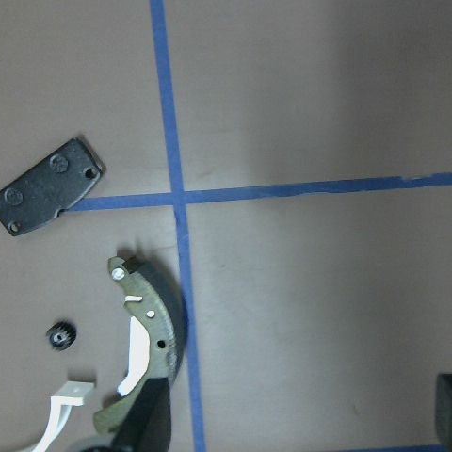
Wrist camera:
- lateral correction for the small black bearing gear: 0.185 meters to the left
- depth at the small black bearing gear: 0.367 meters
